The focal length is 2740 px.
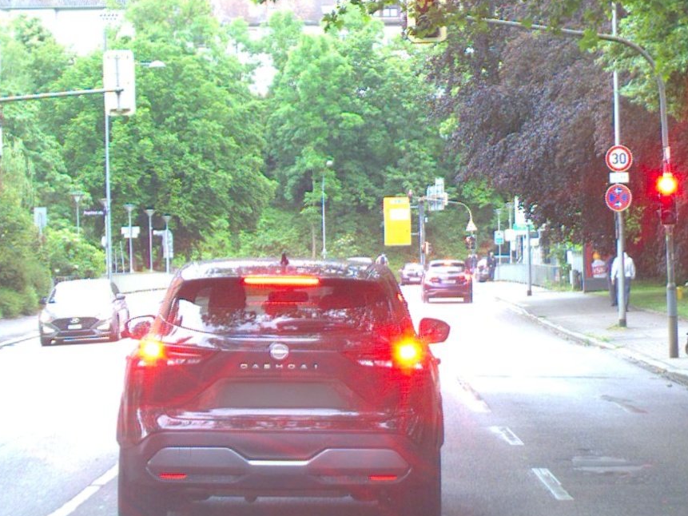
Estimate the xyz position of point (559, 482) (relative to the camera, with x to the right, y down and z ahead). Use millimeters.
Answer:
(1562, 1615, 19778)

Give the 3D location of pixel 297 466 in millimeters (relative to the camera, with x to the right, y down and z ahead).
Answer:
(-248, 1100, 14509)

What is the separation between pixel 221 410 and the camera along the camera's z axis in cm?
1451

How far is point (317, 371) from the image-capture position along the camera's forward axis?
1442 centimetres

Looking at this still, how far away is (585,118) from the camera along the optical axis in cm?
7674

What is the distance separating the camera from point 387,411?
47.7 ft

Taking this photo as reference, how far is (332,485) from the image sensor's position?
1469cm

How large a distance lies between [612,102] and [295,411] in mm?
62798

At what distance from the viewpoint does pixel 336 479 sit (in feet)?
47.8

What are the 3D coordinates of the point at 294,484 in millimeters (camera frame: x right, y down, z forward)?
(-262, 1194, 14502)

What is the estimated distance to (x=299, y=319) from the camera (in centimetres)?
1465

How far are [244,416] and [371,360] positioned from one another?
742 mm

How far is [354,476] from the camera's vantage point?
47.7 ft

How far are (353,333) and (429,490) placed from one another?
0.93 metres

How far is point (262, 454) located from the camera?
1451 cm
